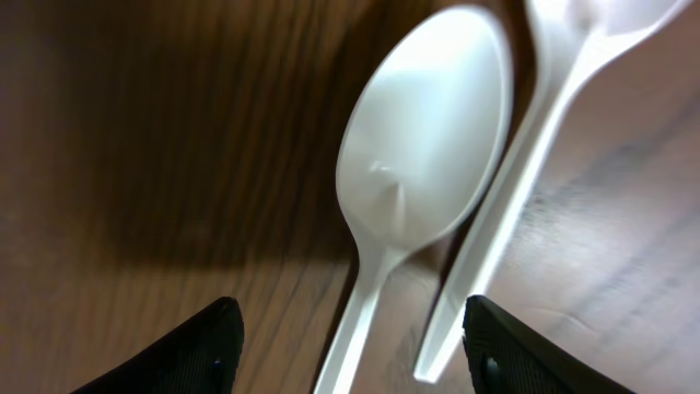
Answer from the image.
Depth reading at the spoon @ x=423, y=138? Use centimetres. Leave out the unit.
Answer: 9.8
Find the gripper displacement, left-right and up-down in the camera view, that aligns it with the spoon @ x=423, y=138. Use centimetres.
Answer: right by 2.1, then up by 4.5
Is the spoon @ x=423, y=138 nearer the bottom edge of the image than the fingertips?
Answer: no
